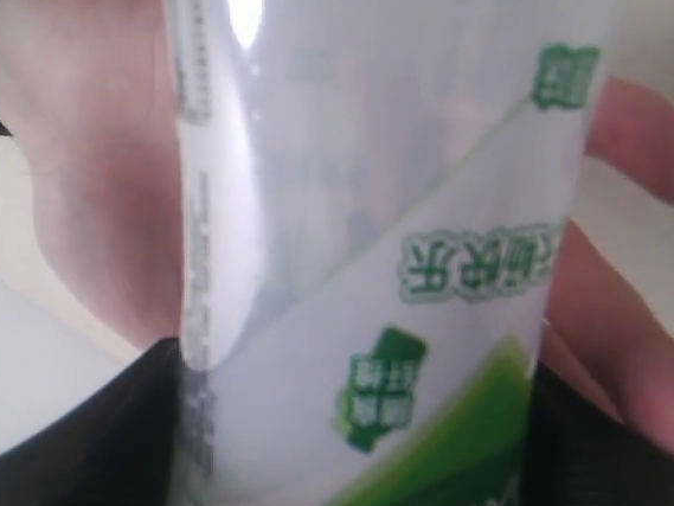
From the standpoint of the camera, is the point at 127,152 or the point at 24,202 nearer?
the point at 127,152

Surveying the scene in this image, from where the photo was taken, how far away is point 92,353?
1.691 ft

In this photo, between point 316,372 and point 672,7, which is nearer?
point 316,372

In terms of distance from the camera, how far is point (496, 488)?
8.1 cm

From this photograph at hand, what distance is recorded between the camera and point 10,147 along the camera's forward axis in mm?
355

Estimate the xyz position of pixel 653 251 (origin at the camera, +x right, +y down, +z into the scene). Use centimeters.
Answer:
(10.4, -0.1, 19.3)

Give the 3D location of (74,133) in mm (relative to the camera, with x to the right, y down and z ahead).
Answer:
(-64, -29, 142)

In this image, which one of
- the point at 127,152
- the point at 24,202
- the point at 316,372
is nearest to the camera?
the point at 316,372

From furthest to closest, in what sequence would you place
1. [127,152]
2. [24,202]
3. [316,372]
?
[24,202]
[127,152]
[316,372]

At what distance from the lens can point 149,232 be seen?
14.5 centimetres

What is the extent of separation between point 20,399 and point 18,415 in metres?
0.013

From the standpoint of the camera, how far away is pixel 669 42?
0.150 m

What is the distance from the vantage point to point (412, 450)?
0.241 feet

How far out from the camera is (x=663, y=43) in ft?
0.494

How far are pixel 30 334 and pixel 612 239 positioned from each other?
1.564 ft

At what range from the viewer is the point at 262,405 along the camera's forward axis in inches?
2.98

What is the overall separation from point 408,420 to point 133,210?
0.097 metres

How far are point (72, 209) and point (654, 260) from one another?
0.584 ft

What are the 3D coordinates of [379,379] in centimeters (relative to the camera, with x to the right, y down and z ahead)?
(0.5, 1.5, 7.2)

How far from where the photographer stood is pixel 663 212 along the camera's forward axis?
7.16 inches

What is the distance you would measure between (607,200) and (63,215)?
0.528 feet
